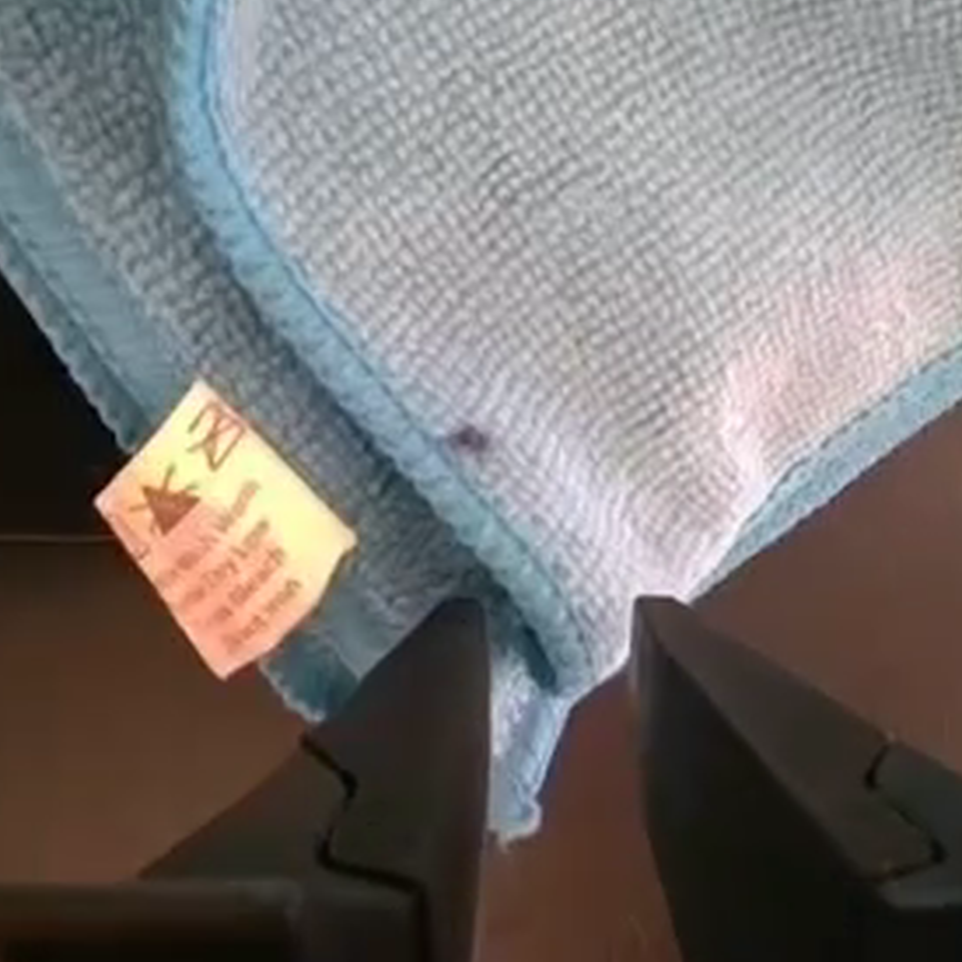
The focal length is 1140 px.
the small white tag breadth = 21 millimetres
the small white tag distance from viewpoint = 102 millimetres
